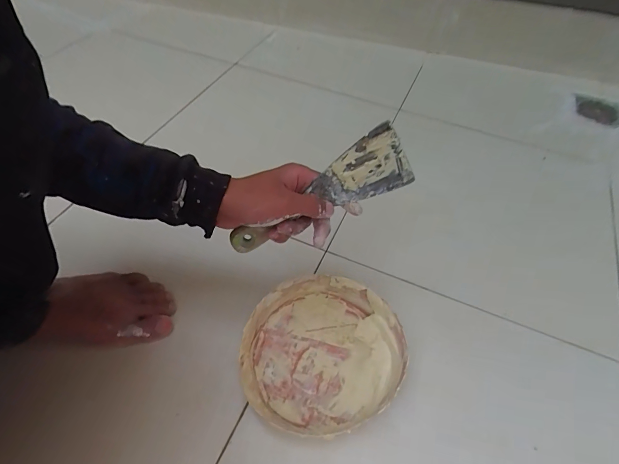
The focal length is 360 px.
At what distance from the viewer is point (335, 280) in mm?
464

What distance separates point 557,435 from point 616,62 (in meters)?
0.911

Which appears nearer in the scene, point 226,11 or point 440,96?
point 226,11

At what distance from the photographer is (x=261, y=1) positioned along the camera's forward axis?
0.959 meters

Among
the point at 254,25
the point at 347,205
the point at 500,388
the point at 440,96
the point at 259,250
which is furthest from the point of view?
the point at 440,96

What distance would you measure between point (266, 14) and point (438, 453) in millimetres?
1037

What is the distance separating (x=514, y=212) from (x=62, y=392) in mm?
652

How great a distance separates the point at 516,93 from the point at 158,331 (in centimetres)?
104.6

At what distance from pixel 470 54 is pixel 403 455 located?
976mm

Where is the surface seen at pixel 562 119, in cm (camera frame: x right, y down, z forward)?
(54.6, -24.3, 78.1)

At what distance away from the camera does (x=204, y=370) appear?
1.405 feet

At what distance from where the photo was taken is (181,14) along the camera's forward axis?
101.6 cm

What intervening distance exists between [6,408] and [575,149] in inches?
38.01

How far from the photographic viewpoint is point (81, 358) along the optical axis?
0.398 m

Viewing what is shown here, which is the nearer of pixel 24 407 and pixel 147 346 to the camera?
pixel 24 407

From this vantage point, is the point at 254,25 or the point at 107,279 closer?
the point at 107,279

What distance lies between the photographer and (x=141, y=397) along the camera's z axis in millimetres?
391

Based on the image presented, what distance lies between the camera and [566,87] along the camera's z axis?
0.855m

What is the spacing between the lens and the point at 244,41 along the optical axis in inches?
40.59

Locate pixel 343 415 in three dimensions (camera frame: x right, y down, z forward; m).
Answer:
(0.038, 0.203, 0.400)

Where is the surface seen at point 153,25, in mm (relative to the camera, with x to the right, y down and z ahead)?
(-440, -583, 1022)

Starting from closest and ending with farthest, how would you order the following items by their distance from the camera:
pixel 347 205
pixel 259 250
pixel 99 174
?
pixel 99 174 → pixel 347 205 → pixel 259 250

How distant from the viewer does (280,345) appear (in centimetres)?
44.5
